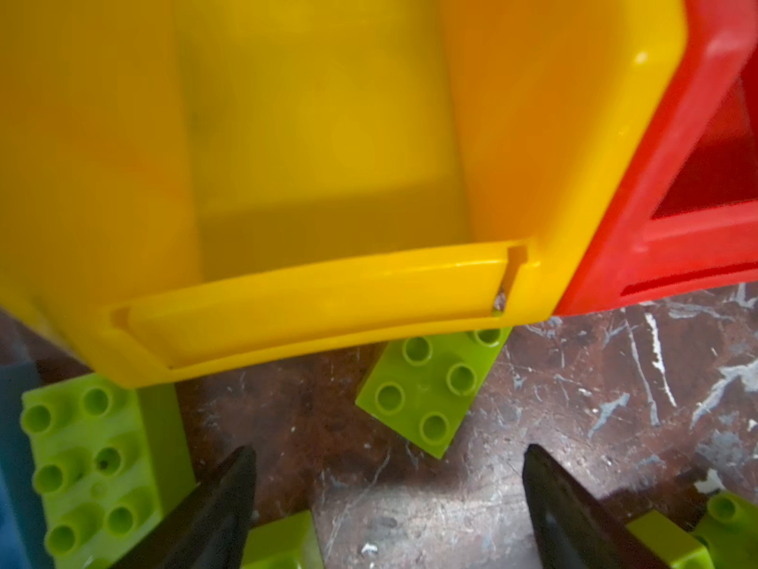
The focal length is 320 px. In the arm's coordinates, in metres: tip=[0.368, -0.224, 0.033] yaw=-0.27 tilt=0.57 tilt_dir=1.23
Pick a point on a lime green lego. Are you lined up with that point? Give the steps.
Lime green lego: at (113, 475)
Spot straight below the gripper: (382, 437)
Offset right in the image ≈ -0.079 m
Offset up in the image ≈ -0.001 m
Image right, in the arm's axes = (cos(yaw), sin(yaw)) = (cos(-0.27), sin(-0.27)) = (0.964, -0.267)
Image up, in the arm's axes = (-sin(yaw), cos(yaw)) = (0.267, 0.964)
Move = offset right · image right + offset up · image up = -0.079 · (0.964, -0.267) + (-0.001) · (0.267, 0.964) = (-0.076, 0.020) m
New position = tip + move = (0.368, -0.224) + (-0.076, 0.020) = (0.292, -0.204) m
Distance to move = √((-0.076)² + 0.020²) = 0.079 m
Lined up (within 0.02 m)? 0.079 ≥ 0.02, so no
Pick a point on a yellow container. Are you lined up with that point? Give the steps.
Yellow container: at (237, 182)
Spot straight below the gripper: (382, 437)
Offset right in the image ≈ -0.053 m
Offset up in the image ≈ 0.088 m
Image right, in the arm's axes = (cos(yaw), sin(yaw)) = (cos(-0.27), sin(-0.27)) = (0.964, -0.267)
Image up, in the arm's axes = (-sin(yaw), cos(yaw)) = (0.267, 0.964)
Move = offset right · image right + offset up · image up = -0.053 · (0.964, -0.267) + 0.088 · (0.267, 0.964) = (-0.028, 0.099) m
New position = tip + move = (0.368, -0.224) + (-0.028, 0.099) = (0.340, -0.125) m
Distance to move = √((-0.028)² + 0.099²) = 0.103 m
Lined up (within 0.02 m)? 0.103 ≥ 0.02, so no
